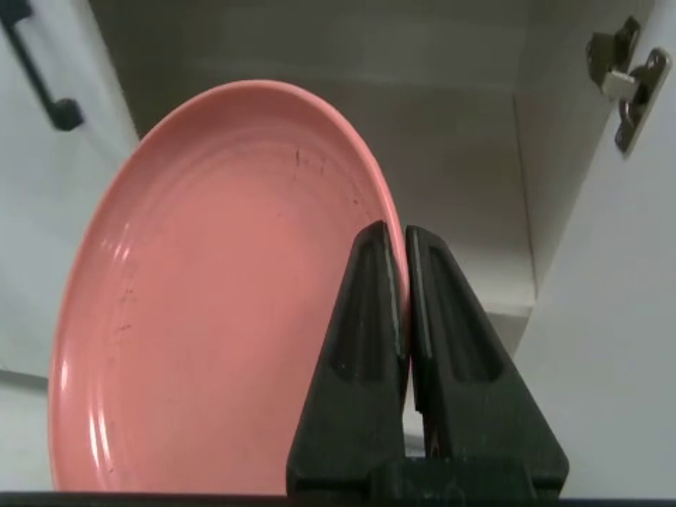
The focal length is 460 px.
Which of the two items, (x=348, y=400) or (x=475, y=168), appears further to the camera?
(x=475, y=168)

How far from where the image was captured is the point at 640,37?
0.254 m

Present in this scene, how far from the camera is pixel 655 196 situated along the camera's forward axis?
0.770 feet

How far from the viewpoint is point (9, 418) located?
2.736 ft

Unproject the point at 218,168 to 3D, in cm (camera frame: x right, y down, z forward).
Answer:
(-4.5, -3.2, 17.7)

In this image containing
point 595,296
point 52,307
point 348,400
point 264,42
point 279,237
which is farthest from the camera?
point 264,42

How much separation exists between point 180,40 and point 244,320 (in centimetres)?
83.9

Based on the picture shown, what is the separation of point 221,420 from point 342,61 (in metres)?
0.771

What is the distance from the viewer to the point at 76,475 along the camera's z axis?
7.05 inches

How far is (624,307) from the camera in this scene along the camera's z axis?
26.5cm

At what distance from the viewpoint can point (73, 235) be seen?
1.555 feet

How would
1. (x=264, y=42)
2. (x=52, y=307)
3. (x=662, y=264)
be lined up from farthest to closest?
(x=264, y=42) > (x=52, y=307) > (x=662, y=264)

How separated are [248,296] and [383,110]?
2.265 feet

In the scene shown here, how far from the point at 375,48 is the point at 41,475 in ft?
2.938

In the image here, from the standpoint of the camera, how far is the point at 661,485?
22.3cm

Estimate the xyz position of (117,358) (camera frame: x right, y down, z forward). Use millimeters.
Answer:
(-93, 44, 197)

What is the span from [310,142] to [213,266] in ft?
0.208

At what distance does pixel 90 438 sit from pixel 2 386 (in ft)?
2.932

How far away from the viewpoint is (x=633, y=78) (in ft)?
0.841

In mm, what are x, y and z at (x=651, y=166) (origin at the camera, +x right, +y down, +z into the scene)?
(172, -48, 239)

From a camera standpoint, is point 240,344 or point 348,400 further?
point 240,344

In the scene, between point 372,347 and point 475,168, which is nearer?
point 372,347

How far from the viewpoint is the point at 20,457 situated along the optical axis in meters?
0.780
